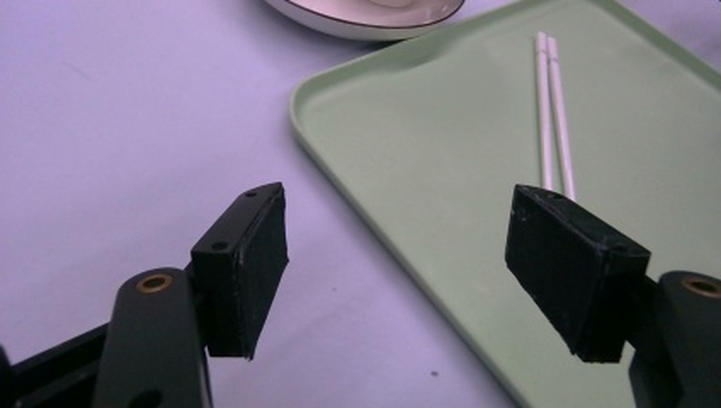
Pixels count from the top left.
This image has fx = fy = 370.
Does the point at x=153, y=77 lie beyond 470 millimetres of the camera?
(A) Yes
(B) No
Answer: B
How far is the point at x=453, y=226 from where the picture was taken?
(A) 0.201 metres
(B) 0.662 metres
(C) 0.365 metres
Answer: A
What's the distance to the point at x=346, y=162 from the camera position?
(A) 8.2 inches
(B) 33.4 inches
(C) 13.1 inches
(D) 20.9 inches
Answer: A
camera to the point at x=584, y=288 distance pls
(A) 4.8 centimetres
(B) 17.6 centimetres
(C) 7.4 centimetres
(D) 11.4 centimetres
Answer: C
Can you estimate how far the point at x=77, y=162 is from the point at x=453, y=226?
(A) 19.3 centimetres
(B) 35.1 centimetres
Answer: A
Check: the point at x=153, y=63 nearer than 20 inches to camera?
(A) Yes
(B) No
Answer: A
